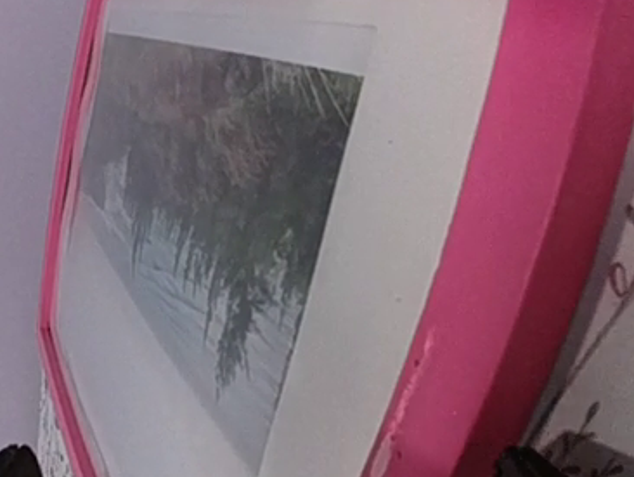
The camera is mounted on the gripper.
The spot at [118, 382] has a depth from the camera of 29.8 centimetres.
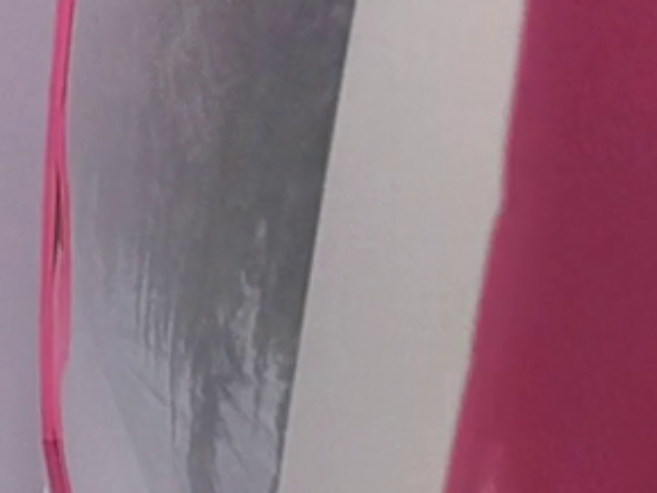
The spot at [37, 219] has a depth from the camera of 53.0 centimetres.
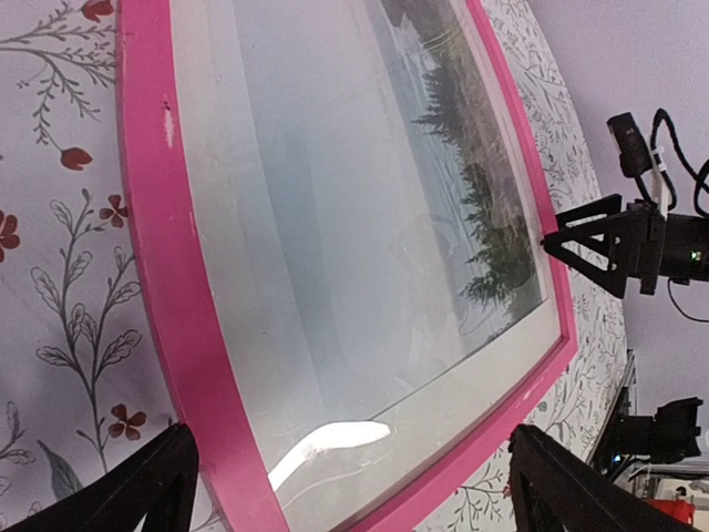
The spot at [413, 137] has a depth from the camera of 22.8 centimetres.
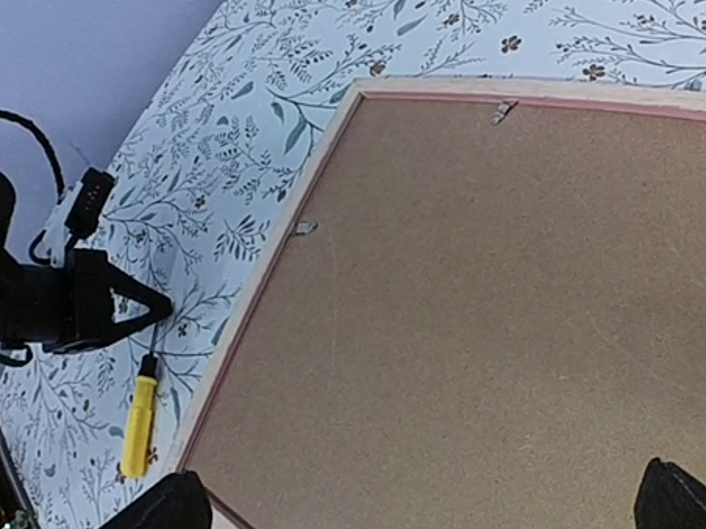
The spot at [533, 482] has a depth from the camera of 21.6 centimetres.
